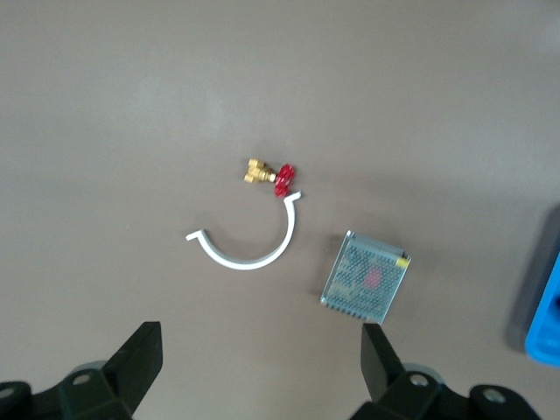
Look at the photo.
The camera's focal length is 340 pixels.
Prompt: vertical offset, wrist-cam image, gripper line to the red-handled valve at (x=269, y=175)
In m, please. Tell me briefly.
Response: Around 0.089 meters up, I think.

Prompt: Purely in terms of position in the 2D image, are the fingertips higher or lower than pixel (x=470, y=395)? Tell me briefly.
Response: In the 2D image, the fingertips appear higher than pixel (x=470, y=395).

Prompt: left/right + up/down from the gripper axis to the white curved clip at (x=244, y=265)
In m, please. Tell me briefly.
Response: The gripper should go 0.053 meters left and 0.057 meters down.

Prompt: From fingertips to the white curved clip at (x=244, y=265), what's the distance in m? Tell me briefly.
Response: Roughly 0.396 meters.

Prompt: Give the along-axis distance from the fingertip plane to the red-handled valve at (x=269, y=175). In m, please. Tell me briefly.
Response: It's 0.367 meters.

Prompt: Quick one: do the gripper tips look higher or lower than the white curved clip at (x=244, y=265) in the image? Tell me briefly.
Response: In the image, the gripper tips appear lower than the white curved clip at (x=244, y=265).

